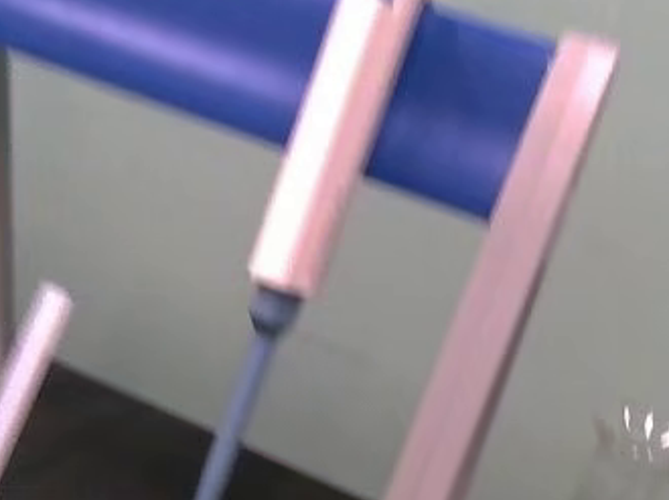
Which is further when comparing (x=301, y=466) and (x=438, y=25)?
(x=301, y=466)

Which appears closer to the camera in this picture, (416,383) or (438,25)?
(438,25)

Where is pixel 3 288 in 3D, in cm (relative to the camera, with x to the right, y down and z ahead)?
(-18.6, 2.3, 46.6)

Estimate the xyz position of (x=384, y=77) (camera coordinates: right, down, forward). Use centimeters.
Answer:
(1.7, -5.8, 27.7)

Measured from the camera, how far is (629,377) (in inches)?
24.78

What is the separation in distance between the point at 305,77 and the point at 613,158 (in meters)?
0.390

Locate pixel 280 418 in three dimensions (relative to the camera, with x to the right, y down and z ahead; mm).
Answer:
(-52, 165, 776)

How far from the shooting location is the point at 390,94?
0.965 ft

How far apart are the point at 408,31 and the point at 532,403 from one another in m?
0.455

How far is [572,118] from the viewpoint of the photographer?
0.272 meters

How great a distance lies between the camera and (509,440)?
0.676 m

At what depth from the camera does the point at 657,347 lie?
24.32 inches

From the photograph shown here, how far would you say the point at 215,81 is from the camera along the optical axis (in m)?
0.316

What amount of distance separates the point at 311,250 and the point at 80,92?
62.0cm

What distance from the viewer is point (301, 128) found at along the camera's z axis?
0.892ft

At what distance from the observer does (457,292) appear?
68.7 cm

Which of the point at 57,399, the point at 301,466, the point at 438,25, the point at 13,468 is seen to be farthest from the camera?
the point at 301,466

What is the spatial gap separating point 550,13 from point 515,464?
0.375 meters

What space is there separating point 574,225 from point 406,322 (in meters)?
0.171

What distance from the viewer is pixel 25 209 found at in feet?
2.859

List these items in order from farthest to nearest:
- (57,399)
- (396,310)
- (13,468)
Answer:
(396,310), (57,399), (13,468)

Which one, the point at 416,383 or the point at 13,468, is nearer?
the point at 13,468

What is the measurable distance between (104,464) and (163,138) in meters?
0.422
